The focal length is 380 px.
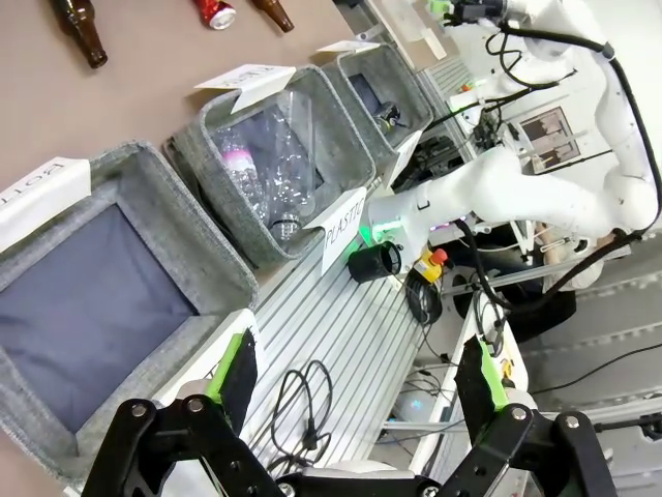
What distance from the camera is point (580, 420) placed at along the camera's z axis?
0.281 feet

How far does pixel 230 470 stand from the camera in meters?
0.08

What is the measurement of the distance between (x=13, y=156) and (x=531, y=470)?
54.0 centimetres

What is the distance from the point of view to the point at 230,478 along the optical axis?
0.243 feet

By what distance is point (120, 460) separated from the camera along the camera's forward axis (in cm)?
7.7

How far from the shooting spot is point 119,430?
0.09 m

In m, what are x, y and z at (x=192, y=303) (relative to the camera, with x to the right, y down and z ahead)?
(-0.177, 0.064, 0.488)

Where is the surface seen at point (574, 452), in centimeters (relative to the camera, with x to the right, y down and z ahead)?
(6.8, 5.3, 7.5)

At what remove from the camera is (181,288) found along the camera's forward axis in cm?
48.1

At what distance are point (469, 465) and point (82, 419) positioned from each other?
42.0cm

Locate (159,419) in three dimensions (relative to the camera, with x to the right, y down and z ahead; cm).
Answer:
(-4.9, 4.9, 9.8)

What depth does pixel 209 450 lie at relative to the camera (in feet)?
0.28

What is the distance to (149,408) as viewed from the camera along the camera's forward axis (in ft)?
0.33

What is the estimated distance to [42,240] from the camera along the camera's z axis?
35.3 cm
